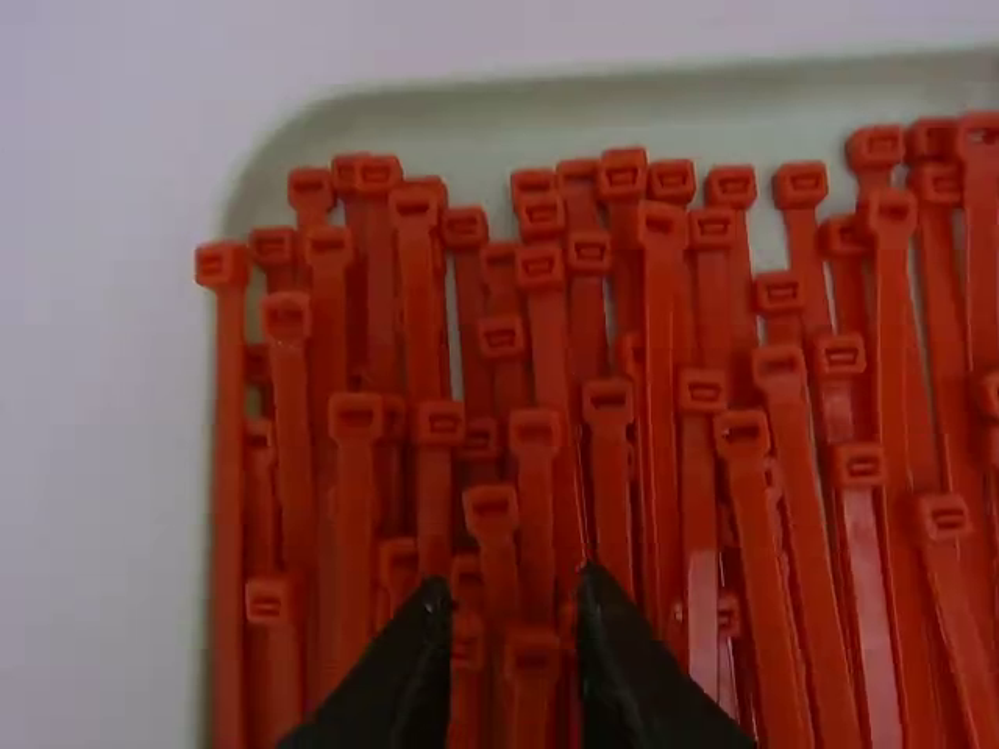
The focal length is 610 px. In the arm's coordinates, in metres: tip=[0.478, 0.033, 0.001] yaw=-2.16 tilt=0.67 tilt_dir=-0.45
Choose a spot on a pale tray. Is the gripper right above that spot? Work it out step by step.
Pale tray: at (469, 117)
Spot straight below the gripper: (523, 591)
Gap right in the picture ~ -0.011 m
Gap up in the picture ~ 0.096 m
Picture right, in the arm's axes = (cos(yaw), sin(yaw)) = (cos(-2.16), sin(-2.16)) = (-0.556, -0.831)
Picture up, in the arm's axes = (-sin(yaw), cos(yaw)) = (0.831, -0.556)
Move = gap right * picture right + gap up * picture up = -0.011 * (-0.556, -0.831) + 0.096 * (0.831, -0.556) = (0.086, -0.044) m
New position = tip + move = (0.478, 0.033) + (0.086, -0.044) = (0.564, -0.011) m
Length of the move = sqrt(0.086**2 + (-0.044)**2) = 0.097 m
Lined up (within 0.02 m)? 0.097 >= 0.02, so no
